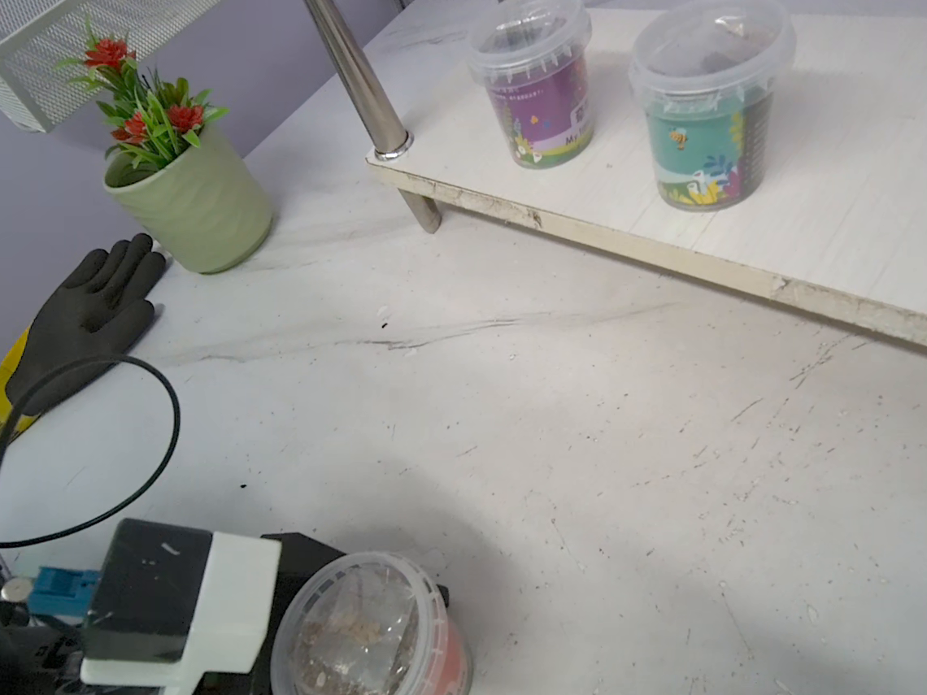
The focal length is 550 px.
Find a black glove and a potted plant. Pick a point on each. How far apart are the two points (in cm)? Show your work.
Black glove: pixel (96, 314), depth ~ 49.0 cm
Potted plant: pixel (177, 178), depth ~ 43.4 cm
Offset across the image ~ 14.1 cm
Depth offset = 49.0 - 43.4 = 5.6 cm
Distance = sqrt(offset across the image**2 + depth offset**2) = sqrt(14.1**2 + 5.6**2) = 15.2 cm
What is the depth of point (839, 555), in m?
0.239
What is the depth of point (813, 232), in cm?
25.2
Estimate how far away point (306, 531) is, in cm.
32.7
